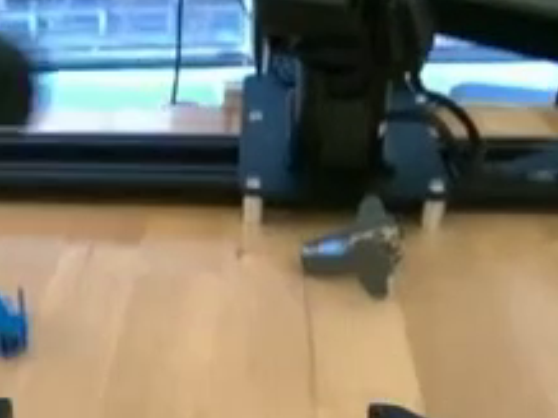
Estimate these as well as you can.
Input: Which is the closer of the two, the spot at 16,258 or the spot at 95,49?
Output: the spot at 16,258
Input: Distance of the spot at 424,409 from the lens?
Output: roughly 0.379 m
Input: I'd like the distance from the camera to the spot at 215,251.
Output: roughly 0.492 m
Input: how far apart the spot at 345,340 and the spot at 215,251
Output: roughly 0.107 m
Input: How far is the spot at 345,340 from where the picture was taken?
Output: roughly 0.422 m
